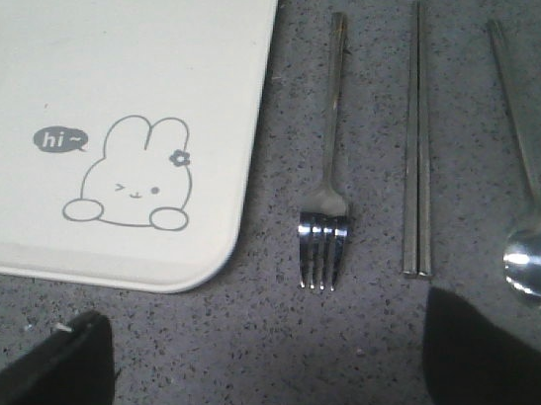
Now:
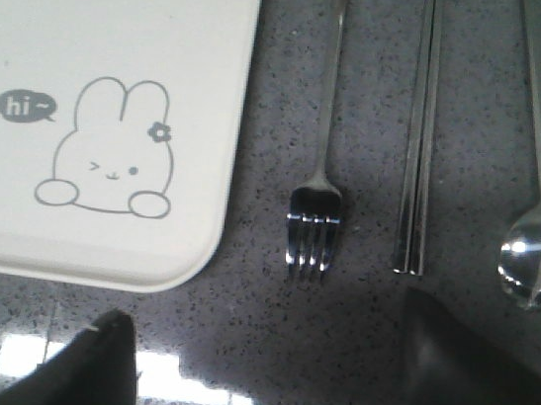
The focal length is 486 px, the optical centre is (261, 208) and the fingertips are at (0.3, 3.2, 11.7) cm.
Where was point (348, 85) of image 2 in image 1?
[348, 118]
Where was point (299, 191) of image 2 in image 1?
[308, 203]
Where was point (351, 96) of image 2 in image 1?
[351, 127]
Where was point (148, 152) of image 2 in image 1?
[169, 175]
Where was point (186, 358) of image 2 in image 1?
[201, 362]
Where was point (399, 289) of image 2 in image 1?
[410, 293]
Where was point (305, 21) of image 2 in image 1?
[307, 70]
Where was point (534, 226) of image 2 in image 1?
[534, 232]
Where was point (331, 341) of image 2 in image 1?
[347, 343]
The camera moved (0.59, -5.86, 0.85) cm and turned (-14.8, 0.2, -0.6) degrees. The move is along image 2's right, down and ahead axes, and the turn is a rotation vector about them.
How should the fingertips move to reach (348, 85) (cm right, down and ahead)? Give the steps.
Match in image 1: (348, 118)
Lens distortion: small
Corrected for the turn = (348, 118) rotated by (14.8, -0.2, 0.6) degrees = (355, -20)
Disparity in y = -20 - 85 = -105 px
Pixels from centre = -20 - 208 = -228 px
Depth = (focal length * move down - pixels from centre * move ahead) / disparity = (486 * (-5.86) - (-228) * 0.85) / (-105) = (-2847.96 - (-193.8)) / (-105) = -2654.16 / (-105) = 25.3 cm
Right of the camera = (x - centre x) * depth / focal length = (348 - 261) * 25.3 / 486 = 4.5 cm
Down from the camera = (y - centre y) * depth / focal length = (85 - 208) * 25.3 / 486 = -6.4 cm
From the fingertips = (right, down, depth) - fingertips = (4.5, -6.4, 25.3) - (0.3, 3.2, 11.7) = (4.2, -9.6, 13.6) cm
Would closing now pinch that exact spot? no
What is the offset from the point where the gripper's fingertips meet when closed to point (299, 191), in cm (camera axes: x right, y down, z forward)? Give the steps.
Match in image 1: (308, 203)
Lens distortion: small
Corrected for the turn = (308, 203) rotated by (14.8, -0.2, 0.6) degrees = (309, 75)
Disparity in y = 75 - 191 = -116 px
Pixels from centre = 75 - 208 = -133 px
Depth = (focal length * move down - pixels from centre * move ahead) / disparity = (486 * (-5.86) - (-133) * 0.85) / (-116) = (-2847.96 - (-113.05)) / (-116) = -2734.91 / (-116) = 23.6 cm
Right of the camera = (x - centre x) * depth / focal length = (299 - 261) * 23.6 / 486 = 1.8 cm
Down from the camera = (y - centre y) * depth / focal length = (191 - 208) * 23.6 / 486 = -0.8 cm
From the fingertips = (right, down, depth) - fingertips = (1.8, -0.8, 23.6) - (0.3, 3.2, 11.7) = (1.5, -4.0, 11.9) cm
Would closing now pinch that exact spot? no
